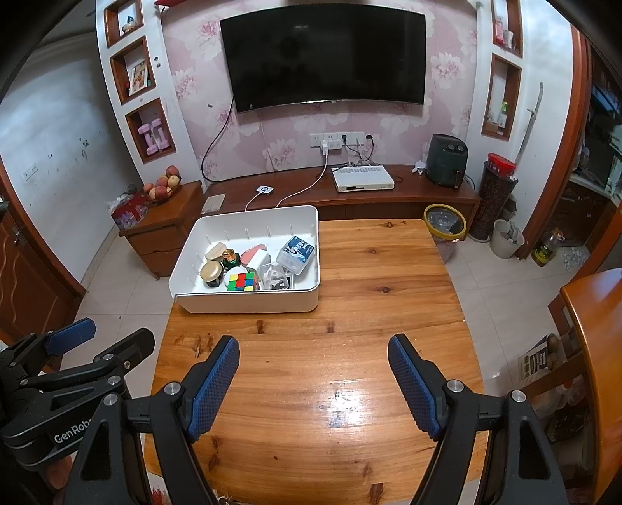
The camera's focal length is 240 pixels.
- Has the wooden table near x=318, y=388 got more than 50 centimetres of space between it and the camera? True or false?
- False.
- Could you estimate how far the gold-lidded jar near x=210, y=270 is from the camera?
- 19.1 inches.
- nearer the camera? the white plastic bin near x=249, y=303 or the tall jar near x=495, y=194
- The white plastic bin.
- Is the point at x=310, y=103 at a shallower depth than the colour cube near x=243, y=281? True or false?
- False.
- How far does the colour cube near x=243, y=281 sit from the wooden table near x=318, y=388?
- 9.4 inches.
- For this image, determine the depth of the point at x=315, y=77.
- 35.6 inches.
